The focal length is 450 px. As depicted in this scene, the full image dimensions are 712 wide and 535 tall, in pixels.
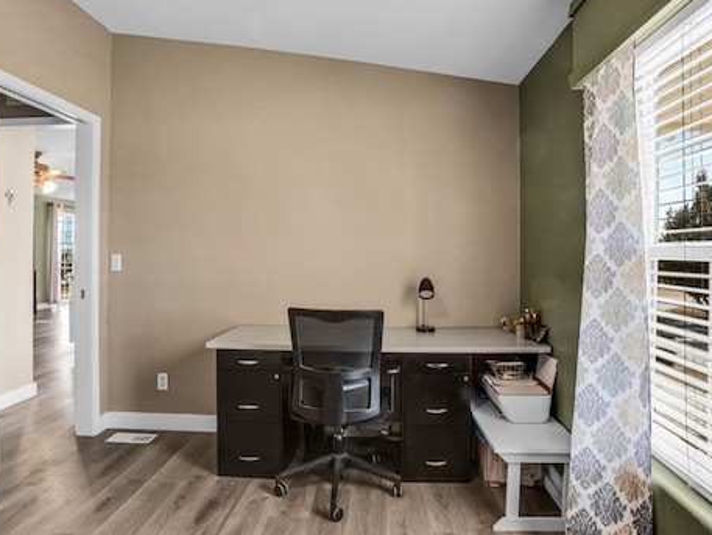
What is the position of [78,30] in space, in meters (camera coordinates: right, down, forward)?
(-1.78, -1.51, 2.77)

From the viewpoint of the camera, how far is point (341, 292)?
3.15 metres

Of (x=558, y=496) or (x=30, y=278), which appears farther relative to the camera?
(x=30, y=278)

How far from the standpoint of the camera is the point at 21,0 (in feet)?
7.60

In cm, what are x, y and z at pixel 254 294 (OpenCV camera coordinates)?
(-73, 19, 314)

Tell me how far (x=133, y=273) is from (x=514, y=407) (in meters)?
2.65

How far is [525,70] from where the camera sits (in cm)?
294

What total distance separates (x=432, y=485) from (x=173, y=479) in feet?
4.75

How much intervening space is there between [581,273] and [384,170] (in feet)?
4.83

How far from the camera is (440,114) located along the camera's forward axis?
316 centimetres

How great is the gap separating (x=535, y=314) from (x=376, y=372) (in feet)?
3.64

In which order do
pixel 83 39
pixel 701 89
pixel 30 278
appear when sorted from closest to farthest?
1. pixel 701 89
2. pixel 83 39
3. pixel 30 278

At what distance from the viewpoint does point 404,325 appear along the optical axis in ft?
10.5

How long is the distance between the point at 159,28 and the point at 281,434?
2761 millimetres

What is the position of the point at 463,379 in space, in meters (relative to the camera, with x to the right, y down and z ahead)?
(0.59, 0.63, 2.53)

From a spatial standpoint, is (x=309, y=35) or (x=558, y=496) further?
(x=309, y=35)

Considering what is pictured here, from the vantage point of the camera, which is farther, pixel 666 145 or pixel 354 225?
pixel 354 225

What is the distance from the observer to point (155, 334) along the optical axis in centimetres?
313

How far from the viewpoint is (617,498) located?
5.52ft

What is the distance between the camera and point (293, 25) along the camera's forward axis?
273 cm

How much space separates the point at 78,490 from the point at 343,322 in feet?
5.52

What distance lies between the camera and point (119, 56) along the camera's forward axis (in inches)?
123

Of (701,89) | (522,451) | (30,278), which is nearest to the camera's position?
(701,89)
